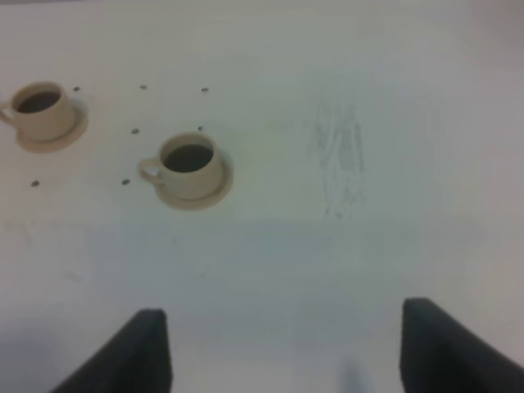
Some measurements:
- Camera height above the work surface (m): 0.346
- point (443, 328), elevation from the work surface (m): 0.243
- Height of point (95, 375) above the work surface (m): 0.254
